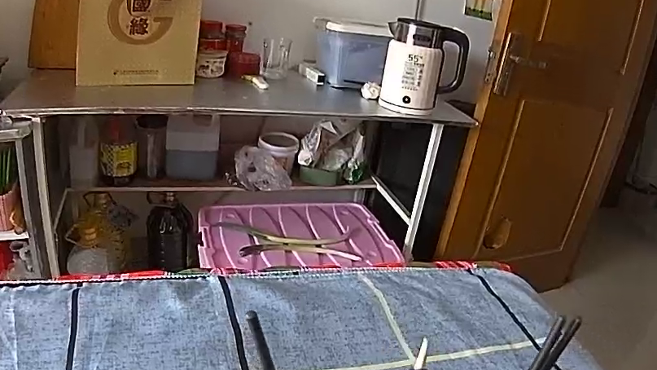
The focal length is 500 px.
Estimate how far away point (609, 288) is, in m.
2.135
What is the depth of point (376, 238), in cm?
144.5
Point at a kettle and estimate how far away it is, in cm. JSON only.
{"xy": [413, 62], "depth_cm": 115.5}
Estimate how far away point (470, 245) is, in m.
1.586
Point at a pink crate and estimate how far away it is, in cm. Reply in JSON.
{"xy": [282, 220], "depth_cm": 146.2}
